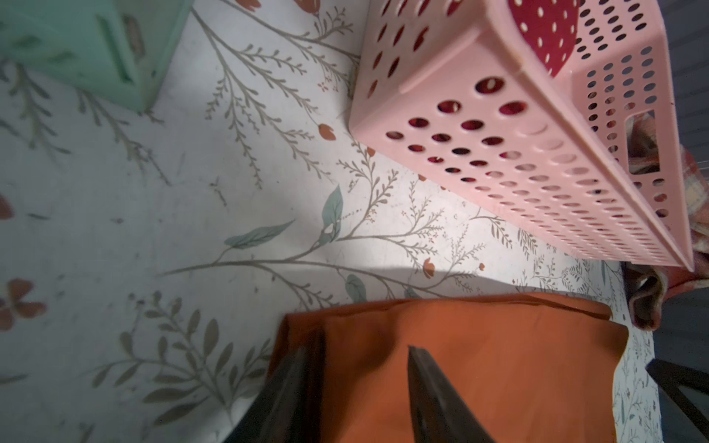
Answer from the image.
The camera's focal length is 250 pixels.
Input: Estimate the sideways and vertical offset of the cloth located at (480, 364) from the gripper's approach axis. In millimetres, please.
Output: It's 86 mm right and 69 mm down.
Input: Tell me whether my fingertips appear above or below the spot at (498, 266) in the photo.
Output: In the photo, the fingertips are below the spot at (498, 266).
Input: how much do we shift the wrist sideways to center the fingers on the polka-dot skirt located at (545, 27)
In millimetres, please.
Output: Just about 81 mm right.
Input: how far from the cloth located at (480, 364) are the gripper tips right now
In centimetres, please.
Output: Around 12 cm to the cloth located at (480, 364).
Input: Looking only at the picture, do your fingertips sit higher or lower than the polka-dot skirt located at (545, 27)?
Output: In the picture, the fingertips appear lower than the polka-dot skirt located at (545, 27).
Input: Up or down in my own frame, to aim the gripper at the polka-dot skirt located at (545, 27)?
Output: You'd move up.
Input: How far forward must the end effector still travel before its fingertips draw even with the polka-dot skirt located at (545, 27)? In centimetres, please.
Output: 7 cm ahead.
